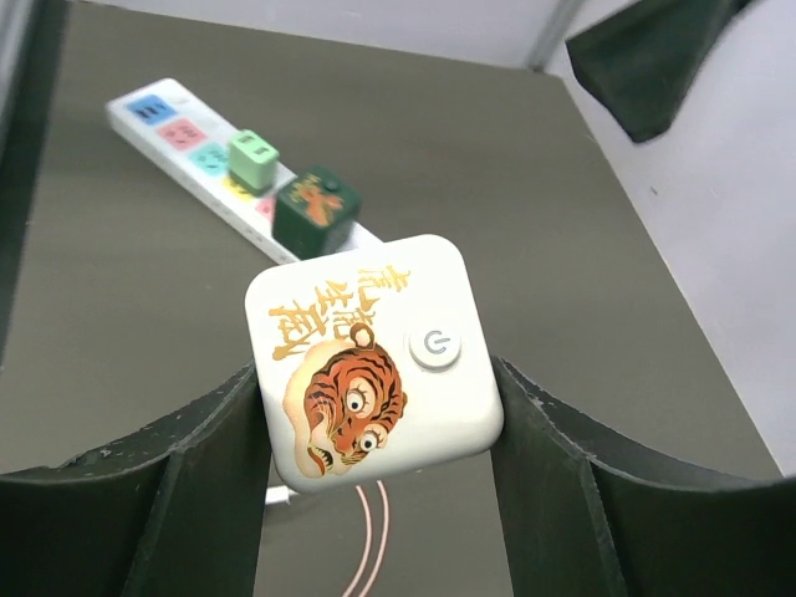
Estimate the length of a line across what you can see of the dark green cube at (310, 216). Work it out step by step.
Physical span ≈ 7.5 cm
Edge pixels: (286, 248), (340, 180)
Apparent span = √((340 - 286)² + (248 - 180)²) = 87 px
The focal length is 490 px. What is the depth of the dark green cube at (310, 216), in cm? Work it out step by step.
Depth = focal length · physical span / apparent span = 490 · 7.5 / 87 = 42.2 cm
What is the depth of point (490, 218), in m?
0.58
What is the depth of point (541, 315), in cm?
52.8
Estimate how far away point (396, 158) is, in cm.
59.0
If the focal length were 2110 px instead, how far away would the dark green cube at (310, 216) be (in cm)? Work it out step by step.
Depth = focal length · physical span / apparent span = 2110 · 7.5 / 87 = 181.9 cm
